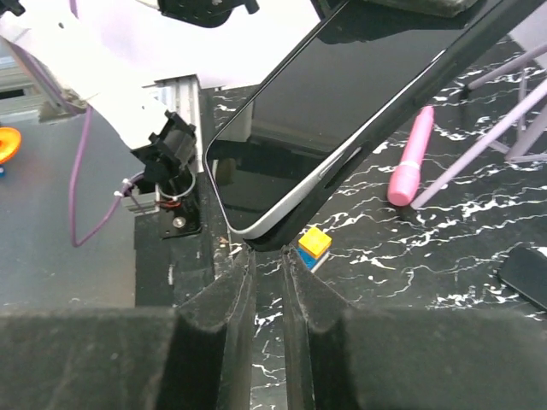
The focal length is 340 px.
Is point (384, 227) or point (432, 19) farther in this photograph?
point (384, 227)

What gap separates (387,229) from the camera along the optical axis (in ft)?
1.725

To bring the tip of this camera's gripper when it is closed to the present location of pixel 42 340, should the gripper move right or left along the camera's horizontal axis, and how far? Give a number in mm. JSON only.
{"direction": "left", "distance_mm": 21}

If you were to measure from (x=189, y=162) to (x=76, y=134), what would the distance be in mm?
270

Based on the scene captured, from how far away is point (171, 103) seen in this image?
726mm

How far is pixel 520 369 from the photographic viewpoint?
31 millimetres

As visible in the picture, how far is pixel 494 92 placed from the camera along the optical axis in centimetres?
67.5

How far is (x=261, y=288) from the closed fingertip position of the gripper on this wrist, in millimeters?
354

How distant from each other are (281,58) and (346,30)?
665mm

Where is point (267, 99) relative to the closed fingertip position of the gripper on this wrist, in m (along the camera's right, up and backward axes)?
(-0.002, 0.070, -0.004)

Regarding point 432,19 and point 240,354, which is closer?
point 240,354

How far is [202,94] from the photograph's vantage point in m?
0.741

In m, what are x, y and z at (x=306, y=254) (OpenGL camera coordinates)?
(0.046, -0.065, -0.472)

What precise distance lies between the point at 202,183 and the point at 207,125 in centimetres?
14.8

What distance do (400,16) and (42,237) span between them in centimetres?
63.4

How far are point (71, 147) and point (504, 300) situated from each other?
802mm

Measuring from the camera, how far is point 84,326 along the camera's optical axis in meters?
0.033

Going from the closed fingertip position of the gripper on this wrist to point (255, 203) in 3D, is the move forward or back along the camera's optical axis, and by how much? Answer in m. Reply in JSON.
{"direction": "back", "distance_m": 0.021}

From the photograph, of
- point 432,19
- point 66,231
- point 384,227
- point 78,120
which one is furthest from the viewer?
point 78,120

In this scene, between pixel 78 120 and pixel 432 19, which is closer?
pixel 432 19

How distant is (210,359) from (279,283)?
1.476 ft

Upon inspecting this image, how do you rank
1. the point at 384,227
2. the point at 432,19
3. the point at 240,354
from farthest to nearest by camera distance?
the point at 384,227
the point at 432,19
the point at 240,354

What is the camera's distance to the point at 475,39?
10.8 cm

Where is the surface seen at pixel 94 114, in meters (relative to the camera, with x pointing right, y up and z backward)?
(-0.390, 0.203, -0.721)

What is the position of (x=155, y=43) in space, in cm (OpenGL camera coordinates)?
(-24.5, 33.9, -68.5)

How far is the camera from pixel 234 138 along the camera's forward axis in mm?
155

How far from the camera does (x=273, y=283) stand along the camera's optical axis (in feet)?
1.614
